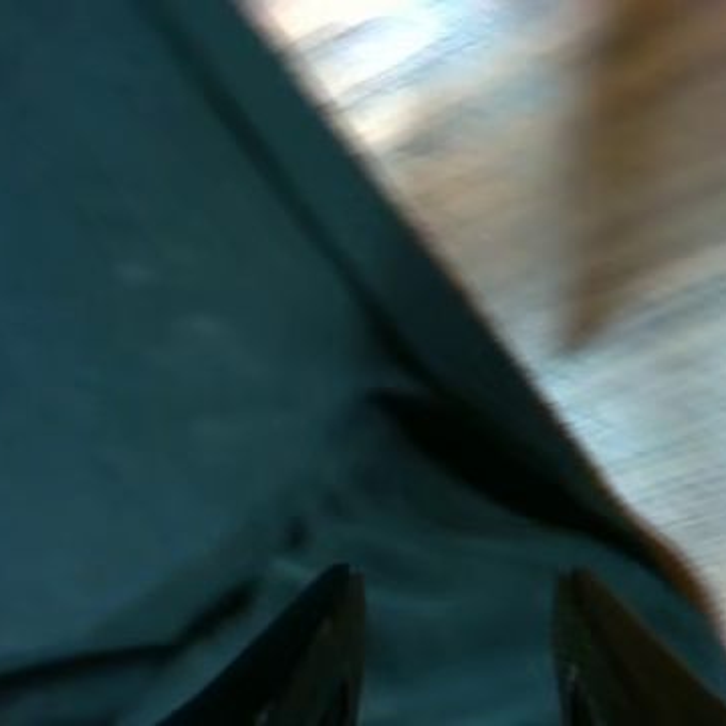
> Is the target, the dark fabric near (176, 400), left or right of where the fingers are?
left
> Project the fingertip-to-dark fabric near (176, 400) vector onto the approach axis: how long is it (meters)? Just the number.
0.046
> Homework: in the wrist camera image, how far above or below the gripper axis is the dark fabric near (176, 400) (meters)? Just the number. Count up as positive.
0.008
